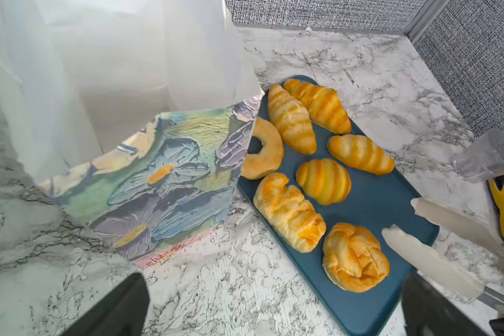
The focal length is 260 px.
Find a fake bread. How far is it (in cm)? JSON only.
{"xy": [324, 180], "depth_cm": 39.9}
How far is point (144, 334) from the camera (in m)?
0.290
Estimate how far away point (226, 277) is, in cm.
34.0
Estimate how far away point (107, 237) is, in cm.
17.7
